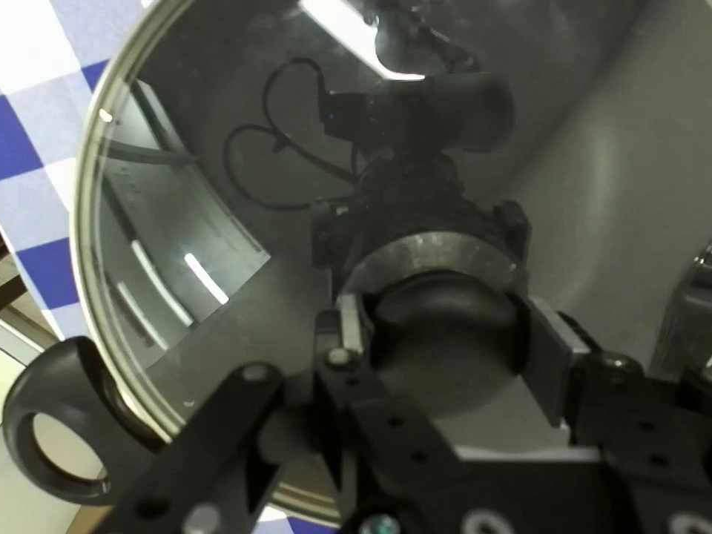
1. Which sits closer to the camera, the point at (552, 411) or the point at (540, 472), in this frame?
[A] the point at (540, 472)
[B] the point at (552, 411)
[A] the point at (540, 472)
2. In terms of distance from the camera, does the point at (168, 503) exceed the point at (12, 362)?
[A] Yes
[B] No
[B] No
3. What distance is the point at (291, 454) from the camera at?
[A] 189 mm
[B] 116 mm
[B] 116 mm
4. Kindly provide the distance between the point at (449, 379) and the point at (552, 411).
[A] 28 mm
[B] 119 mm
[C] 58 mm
[A] 28 mm
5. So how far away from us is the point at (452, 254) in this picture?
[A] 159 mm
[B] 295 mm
[A] 159 mm
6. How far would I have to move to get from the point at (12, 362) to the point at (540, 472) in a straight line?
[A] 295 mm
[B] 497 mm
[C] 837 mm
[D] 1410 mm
[D] 1410 mm
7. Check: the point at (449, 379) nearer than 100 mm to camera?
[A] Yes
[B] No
[B] No
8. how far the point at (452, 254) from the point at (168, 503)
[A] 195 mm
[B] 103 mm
[B] 103 mm
